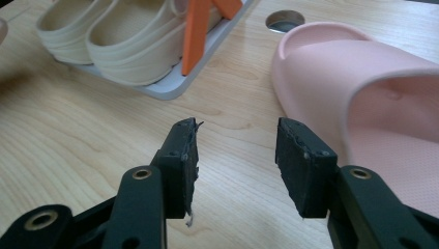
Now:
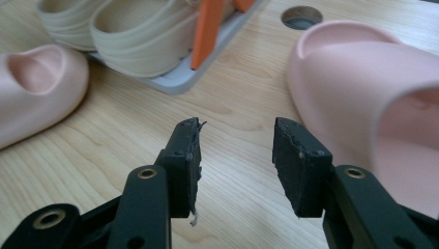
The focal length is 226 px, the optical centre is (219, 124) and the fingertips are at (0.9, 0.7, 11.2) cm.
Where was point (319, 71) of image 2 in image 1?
[298, 69]
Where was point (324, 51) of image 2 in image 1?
[303, 51]
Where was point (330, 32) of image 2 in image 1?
[309, 33]
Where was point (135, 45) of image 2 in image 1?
[128, 55]
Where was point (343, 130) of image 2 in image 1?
[321, 123]
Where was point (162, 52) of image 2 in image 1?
[153, 61]
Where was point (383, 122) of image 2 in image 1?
[353, 112]
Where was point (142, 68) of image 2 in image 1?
[136, 77]
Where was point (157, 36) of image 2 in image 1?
[149, 46]
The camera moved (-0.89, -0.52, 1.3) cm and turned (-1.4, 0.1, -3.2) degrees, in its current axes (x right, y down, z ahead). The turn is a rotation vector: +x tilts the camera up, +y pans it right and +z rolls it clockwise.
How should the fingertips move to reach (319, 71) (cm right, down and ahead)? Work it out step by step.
Same point in image 1: (298, 69)
Lens distortion: small
Without the rotation = (298, 69) rotated by (1.4, -0.1, 3.2) degrees = (301, 68)
Disparity in x = 301 - 319 = -18 px
Pixels from centre = 301 - 219 = 82 px
Depth = (focal length × move right - pixels from centre × move ahead) / disparity = (226 × (-0.89) - 82 × 1.3) / (-18) = (-201.14 - 106.6) / (-18) = -307.74 / (-18) = 17.1 cm
Right of the camera = (x - centre x) × depth / focal length = (319 - 219) × 17.1 / 226 = 7.6 cm
Down from the camera = (y - centre y) × depth / focal length = (71 - 124) × 17.1 / 226 = -4.0 cm
Offset = (right, down, depth) - fingertips = (7.6, -4.0, 17.1) - (0.9, 0.7, 11.2) = (6.7, -4.7, 5.9) cm
Would the fingertips close on that exact spot? no
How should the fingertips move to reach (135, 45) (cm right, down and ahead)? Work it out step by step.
Same point in image 1: (128, 55)
Lens distortion: small
Without the rotation = (128, 55) rotated by (1.4, -0.1, 3.2) degrees = (131, 44)
Disparity in x = 131 - 135 = -4 px, too small to triangulate
Depth by eye ≈ 20.1 cm
Right of the camera = (x - centre x) × depth / focal length = (135 - 219) × 20.1 / 226 = -7.5 cm
Down from the camera = (y - centre y) × depth / focal length = (45 - 124) × 20.1 / 226 = -7.0 cm
Offset = (right, down, depth) - fingertips = (-7.5, -7.0, 20.1) - (0.9, 0.7, 11.2) = (-8.4, -7.7, 8.9) cm
Would the fingertips close on that exact spot? no
